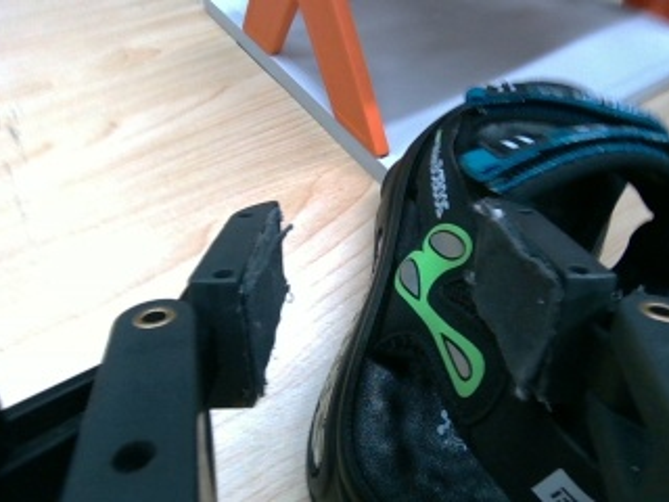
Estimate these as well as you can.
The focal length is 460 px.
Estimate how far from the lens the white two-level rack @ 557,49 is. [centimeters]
The white two-level rack @ 557,49 sits 27.4 cm from the camera.
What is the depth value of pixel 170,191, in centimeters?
Pixel 170,191 sits 21.5 cm from the camera.
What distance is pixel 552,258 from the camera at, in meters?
Seen from the camera, pixel 552,258 lies at a depth of 0.075 m.
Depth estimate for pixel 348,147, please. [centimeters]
Pixel 348,147 lies at roughly 22.9 cm from the camera.
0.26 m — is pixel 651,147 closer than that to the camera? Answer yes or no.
yes
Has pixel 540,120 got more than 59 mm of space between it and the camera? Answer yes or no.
yes
